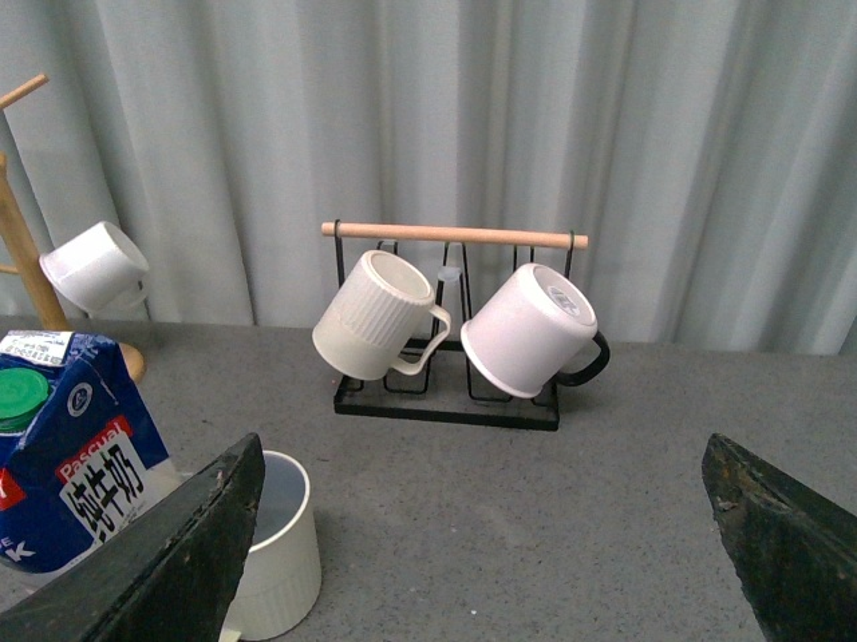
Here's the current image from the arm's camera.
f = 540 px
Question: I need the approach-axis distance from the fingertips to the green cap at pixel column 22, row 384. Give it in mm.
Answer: Measured along the approach axis, the fingertips are short of the green cap at pixel column 22, row 384 by 93 mm.

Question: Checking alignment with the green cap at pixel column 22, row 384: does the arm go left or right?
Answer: For alignment with the green cap at pixel column 22, row 384, the direction of travel is left.

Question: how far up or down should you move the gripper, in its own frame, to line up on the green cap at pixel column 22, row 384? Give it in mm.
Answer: In gripper coordinates, the vertical correction needed to align with the green cap at pixel column 22, row 384 is 54 mm down.

